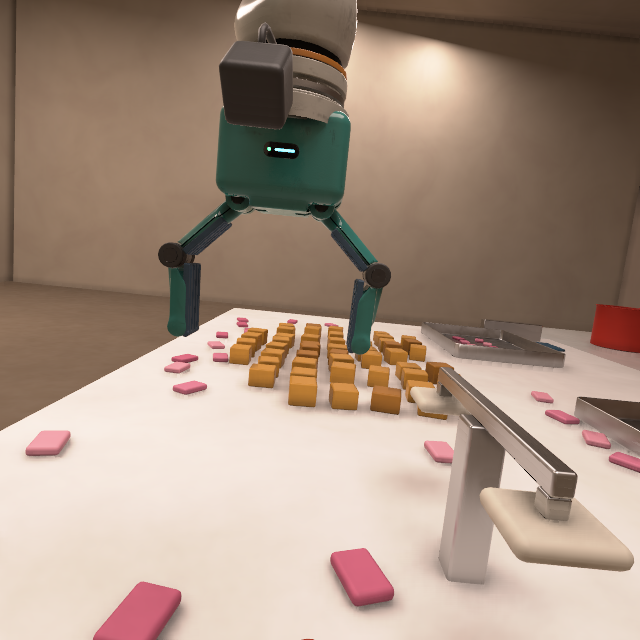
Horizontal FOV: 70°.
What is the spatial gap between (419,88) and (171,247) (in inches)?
118.69

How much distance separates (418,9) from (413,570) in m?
3.139

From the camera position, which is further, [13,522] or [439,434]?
[439,434]

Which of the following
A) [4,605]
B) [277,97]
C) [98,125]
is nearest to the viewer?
[277,97]

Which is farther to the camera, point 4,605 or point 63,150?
point 63,150

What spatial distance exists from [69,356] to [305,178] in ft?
4.189

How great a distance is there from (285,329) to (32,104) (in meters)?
2.590

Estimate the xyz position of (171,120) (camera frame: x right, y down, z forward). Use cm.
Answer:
(-94.0, -126.3, 287.2)

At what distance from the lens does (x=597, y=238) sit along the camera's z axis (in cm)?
294.5

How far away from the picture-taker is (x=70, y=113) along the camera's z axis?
2872 mm

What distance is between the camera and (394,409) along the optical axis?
876 mm

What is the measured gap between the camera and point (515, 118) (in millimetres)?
2853

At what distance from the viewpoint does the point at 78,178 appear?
9.591 feet

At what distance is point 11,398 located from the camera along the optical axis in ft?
3.042

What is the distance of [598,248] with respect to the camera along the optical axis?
9.688 feet

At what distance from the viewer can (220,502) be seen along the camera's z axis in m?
0.512

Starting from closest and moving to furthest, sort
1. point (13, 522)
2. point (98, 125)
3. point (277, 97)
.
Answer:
1. point (277, 97)
2. point (13, 522)
3. point (98, 125)

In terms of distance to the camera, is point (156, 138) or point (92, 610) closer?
point (92, 610)

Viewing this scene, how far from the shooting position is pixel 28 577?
1.224ft

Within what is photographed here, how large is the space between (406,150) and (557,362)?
1.838 meters

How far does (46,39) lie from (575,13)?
316.8 centimetres

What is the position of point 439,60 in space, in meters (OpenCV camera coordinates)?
(0.741, -1.609, 2.813)

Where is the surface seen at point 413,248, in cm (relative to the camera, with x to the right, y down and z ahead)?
(61.1, -46.7, 296.3)
